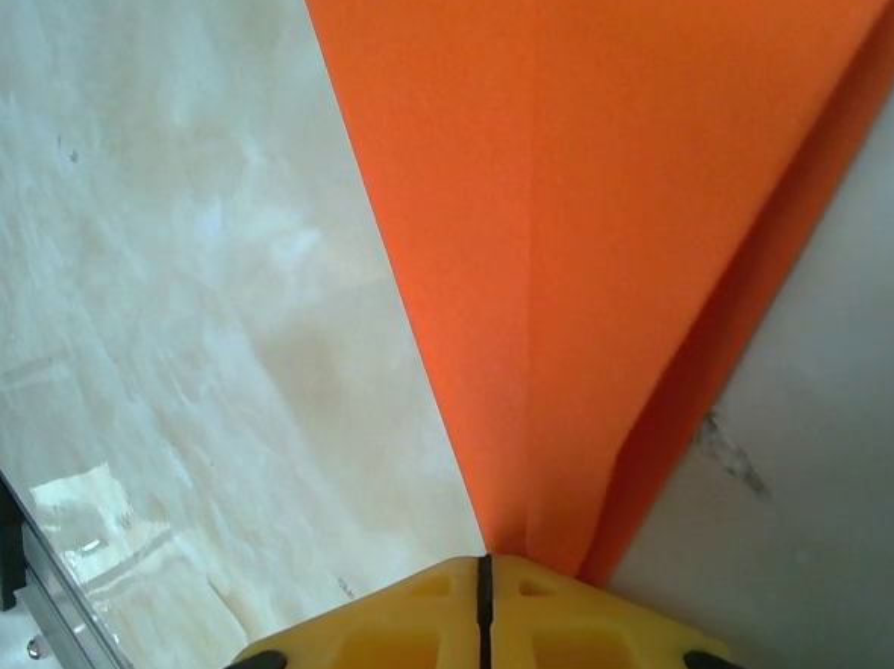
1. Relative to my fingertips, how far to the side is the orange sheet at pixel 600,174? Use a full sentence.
The arm's lateral step to align the jaws with the orange sheet at pixel 600,174 is 1.3 cm to the right.
